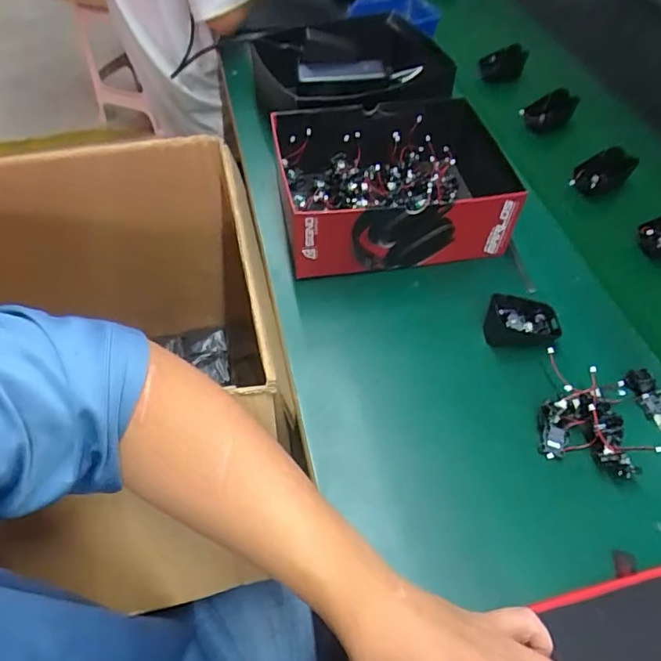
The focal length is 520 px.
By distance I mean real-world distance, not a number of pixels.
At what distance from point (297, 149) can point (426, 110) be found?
0.519 feet

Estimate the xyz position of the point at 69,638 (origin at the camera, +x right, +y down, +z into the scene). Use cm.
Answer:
(-13.8, 16.3, 27.6)

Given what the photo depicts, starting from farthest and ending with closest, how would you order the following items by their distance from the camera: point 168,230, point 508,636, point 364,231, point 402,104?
point 168,230 > point 402,104 > point 364,231 > point 508,636

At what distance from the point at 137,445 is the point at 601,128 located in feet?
2.21

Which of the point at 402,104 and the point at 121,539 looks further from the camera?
the point at 402,104

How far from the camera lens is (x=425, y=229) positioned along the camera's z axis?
526 mm

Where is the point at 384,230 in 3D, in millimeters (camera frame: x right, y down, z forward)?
(54, -100, 521)

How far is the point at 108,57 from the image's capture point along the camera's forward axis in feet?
5.42

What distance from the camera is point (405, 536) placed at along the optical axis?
1.377 ft

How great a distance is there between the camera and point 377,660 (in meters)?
0.31

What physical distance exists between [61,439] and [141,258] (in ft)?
1.51

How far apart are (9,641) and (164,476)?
118 mm

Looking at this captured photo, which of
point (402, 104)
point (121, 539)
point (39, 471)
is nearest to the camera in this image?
point (39, 471)

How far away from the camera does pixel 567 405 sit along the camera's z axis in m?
0.45

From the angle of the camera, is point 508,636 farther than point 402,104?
No

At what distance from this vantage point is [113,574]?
0.43 metres

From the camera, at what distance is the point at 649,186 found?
62.0 centimetres

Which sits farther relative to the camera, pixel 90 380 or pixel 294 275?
pixel 294 275

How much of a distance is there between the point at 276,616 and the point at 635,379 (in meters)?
0.41

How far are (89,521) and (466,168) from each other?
22.03 inches

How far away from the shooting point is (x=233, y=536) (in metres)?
0.34

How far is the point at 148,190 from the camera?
0.65 meters

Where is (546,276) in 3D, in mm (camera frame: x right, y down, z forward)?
(230, -57, 556)
